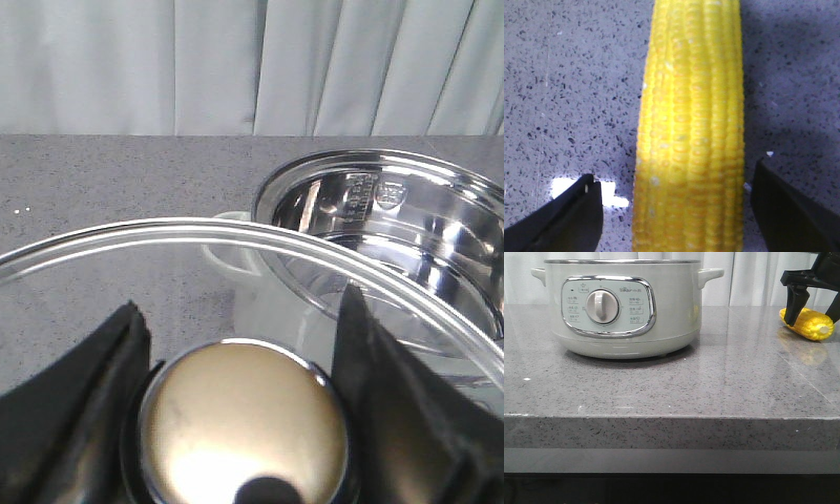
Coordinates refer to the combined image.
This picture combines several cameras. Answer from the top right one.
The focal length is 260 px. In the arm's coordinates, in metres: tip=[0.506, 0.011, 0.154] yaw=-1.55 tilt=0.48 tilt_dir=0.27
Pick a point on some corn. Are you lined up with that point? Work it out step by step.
Corn: pixel (690, 131)
Going straight down, the gripper lands at: (676, 190)
Offset right in the image ≈ 0.009 m
Offset up in the image ≈ 0.026 m
Image right, in the arm's axes = (cos(yaw), sin(yaw)) = (cos(-1.55), sin(-1.55)) = (0.021, -1.000)
Image up, in the arm's axes = (-sin(yaw), cos(yaw)) = (1.000, 0.021)
Move = offset right * image right + offset up * image up = 0.009 * (0.021, -1.000) + 0.026 * (1.000, 0.021) = (0.026, -0.008) m
Target = tip + move = (0.506, 0.011) + (0.026, -0.008) = (0.532, 0.003) m
Length of the move = sqrt(0.026^2 + (-0.008)^2) = 0.027 m
Lined up (within 0.02 m)? 0.027 >= 0.02, so no
